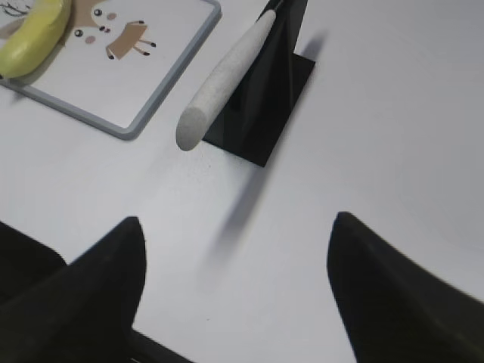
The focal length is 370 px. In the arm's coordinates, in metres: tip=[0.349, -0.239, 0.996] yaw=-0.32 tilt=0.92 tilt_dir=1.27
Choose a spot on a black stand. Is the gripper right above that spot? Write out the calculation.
Black stand: pixel (268, 113)
Where the gripper would land: (245, 319)
Error right in the picture ≈ 0.030 m
Error up in the picture ≈ 0.206 m
Picture right, in the arm's axes = (cos(yaw), sin(yaw)) = (cos(-0.32), sin(-0.32)) = (0.949, -0.315)
Picture up, in the arm's axes = (-sin(yaw), cos(yaw)) = (0.315, 0.949)
Move = error right × picture right + error up × picture up = 0.030 × (0.949, -0.315) + 0.206 × (0.315, 0.949) = (0.093, 0.186) m
Goal = tip + move = (0.349, -0.239) + (0.093, 0.186) = (0.442, -0.053) m
Distance to move = √(0.093² + 0.186²) = 0.208 m
Lined up (within 0.02 m)? 0.208 ≥ 0.02, so no
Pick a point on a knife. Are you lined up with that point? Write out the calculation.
Knife: pixel (223, 79)
Where the gripper would land: (245, 319)
Error right in the picture ≈ -0.011 m
Error up in the picture ≈ 0.130 m
Picture right, in the arm's axes = (cos(yaw), sin(yaw)) = (cos(-0.32), sin(-0.32)) = (0.949, -0.315)
Picture up, in the arm's axes = (-sin(yaw), cos(yaw)) = (0.315, 0.949)
Move = error right × picture right + error up × picture up = -0.011 × (0.949, -0.315) + 0.130 × (0.315, 0.949) = (0.031, 0.127) m
Goal = tip + move = (0.349, -0.239) + (0.031, 0.127) = (0.380, -0.112) m
Distance to move = √(0.031² + 0.127²) = 0.131 m
Lined up (within 0.02 m)? 0.131 ≥ 0.02, so no
